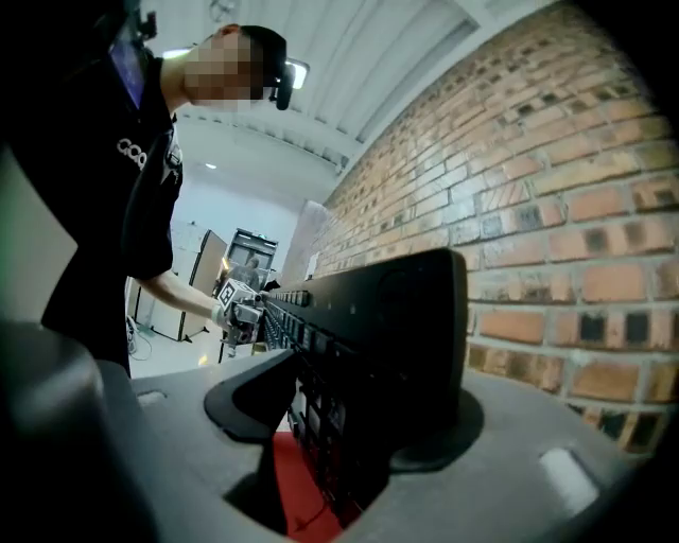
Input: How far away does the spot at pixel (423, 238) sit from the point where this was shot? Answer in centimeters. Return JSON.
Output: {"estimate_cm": 41.4}
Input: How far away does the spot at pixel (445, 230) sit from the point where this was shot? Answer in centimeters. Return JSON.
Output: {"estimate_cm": 35.4}
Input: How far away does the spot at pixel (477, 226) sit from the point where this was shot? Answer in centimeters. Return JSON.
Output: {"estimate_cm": 27.5}
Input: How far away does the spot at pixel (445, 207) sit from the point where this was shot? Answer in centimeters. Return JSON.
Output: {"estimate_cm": 36.6}
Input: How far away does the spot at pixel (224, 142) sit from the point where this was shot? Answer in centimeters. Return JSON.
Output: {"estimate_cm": 144.8}
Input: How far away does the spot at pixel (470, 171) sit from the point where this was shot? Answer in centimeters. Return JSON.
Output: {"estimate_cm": 30.5}
